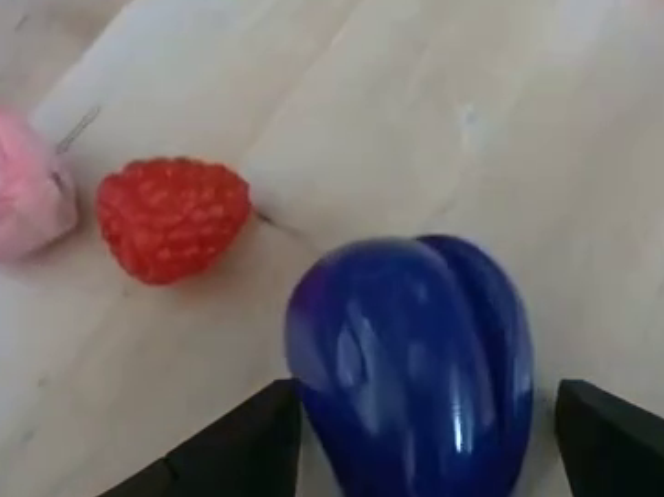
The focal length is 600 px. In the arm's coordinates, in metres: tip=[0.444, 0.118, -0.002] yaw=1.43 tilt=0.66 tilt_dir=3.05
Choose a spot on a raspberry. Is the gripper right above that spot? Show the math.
Raspberry: at (173, 202)
Spot straight below the gripper: (443, 405)
Offset right in the image ≈ -0.047 m
Offset up in the image ≈ 0.033 m
Image right, in the arm's axes = (cos(yaw), sin(yaw)) = (cos(1.43), sin(1.43)) = (0.140, 0.990)
Image up, in the arm's axes = (-sin(yaw), cos(yaw)) = (-0.990, 0.140)
Move = offset right · image right + offset up · image up = -0.047 · (0.140, 0.990) + 0.033 · (-0.990, 0.140) = (-0.039, -0.042) m
Goal = tip + move = (0.444, 0.118) + (-0.039, -0.042) = (0.405, 0.076) m
Length of the move = √((-0.039)² + (-0.042)²) = 0.057 m
Lined up (within 0.02 m)? 0.057 ≥ 0.02, so no
